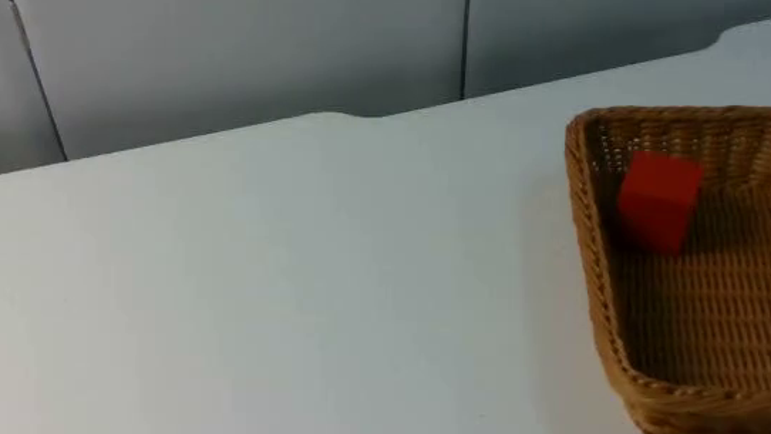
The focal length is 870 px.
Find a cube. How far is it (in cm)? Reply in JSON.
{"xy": [659, 201], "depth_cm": 61.6}
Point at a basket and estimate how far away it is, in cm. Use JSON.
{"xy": [588, 226], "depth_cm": 59.2}
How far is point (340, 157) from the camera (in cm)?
76.3
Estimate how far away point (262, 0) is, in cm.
74.9
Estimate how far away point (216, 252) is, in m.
0.685
